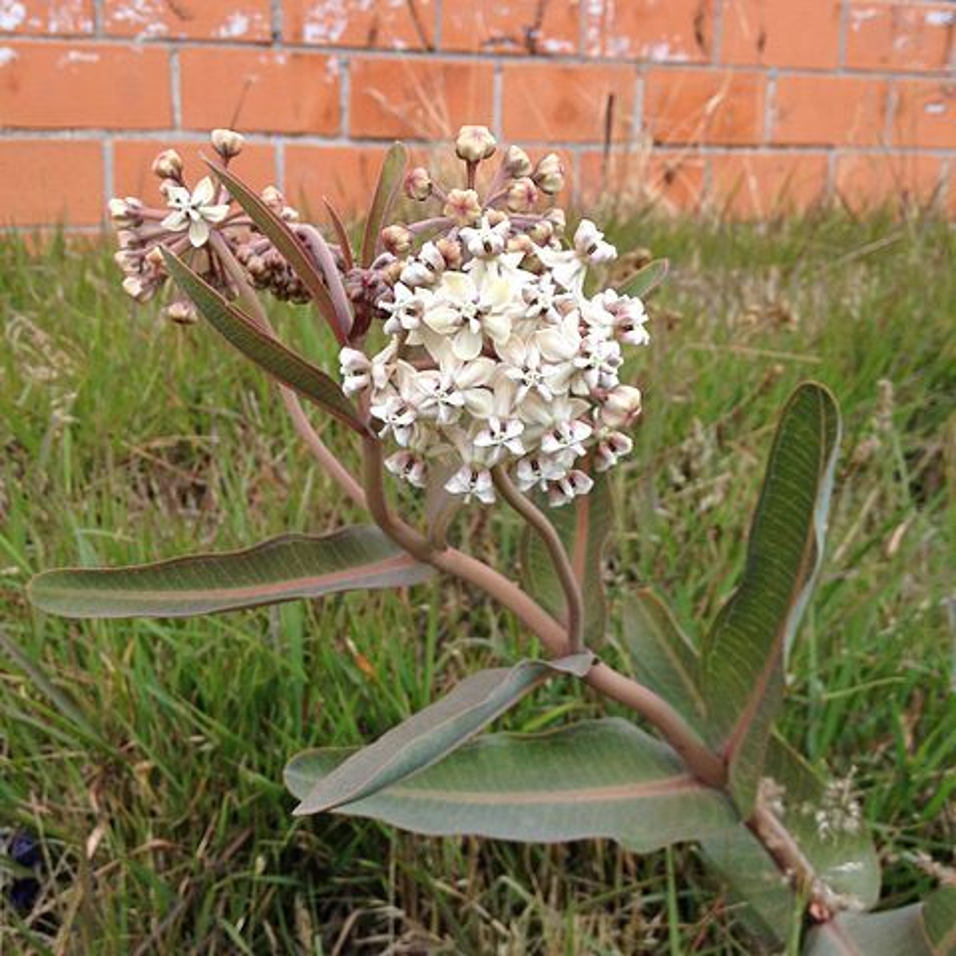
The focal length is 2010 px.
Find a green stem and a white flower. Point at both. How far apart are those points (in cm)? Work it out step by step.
Green stem: at (552, 550), depth ≈ 50.6 cm
White flower: at (194, 210), depth ≈ 49.7 cm
Difference in the image plane ≈ 12.3 cm
Depth difference = 50.6 − 49.7 = 0.9 cm
Total distance = √(difference in the image plane² + depth difference²) = √(12.3² + 0.9²) = 12.3 cm
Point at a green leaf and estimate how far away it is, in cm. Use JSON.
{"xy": [544, 791], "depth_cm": 56.6}
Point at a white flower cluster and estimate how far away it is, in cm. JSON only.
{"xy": [504, 367], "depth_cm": 45.7}
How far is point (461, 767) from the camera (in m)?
0.566
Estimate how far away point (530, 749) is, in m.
0.575
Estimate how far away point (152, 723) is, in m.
0.645
